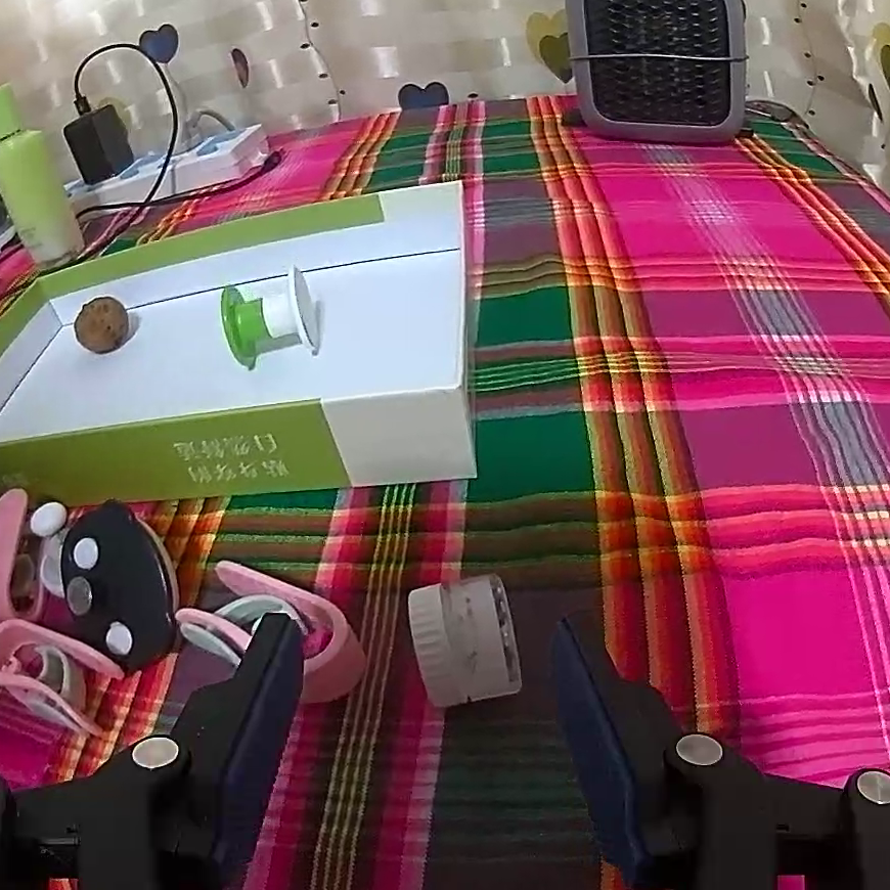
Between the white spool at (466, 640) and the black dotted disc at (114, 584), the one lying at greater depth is the black dotted disc.
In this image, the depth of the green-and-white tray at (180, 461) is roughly 7 inches.
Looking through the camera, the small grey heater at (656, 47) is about 12 inches away.
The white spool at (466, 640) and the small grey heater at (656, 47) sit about 15 inches from each other.
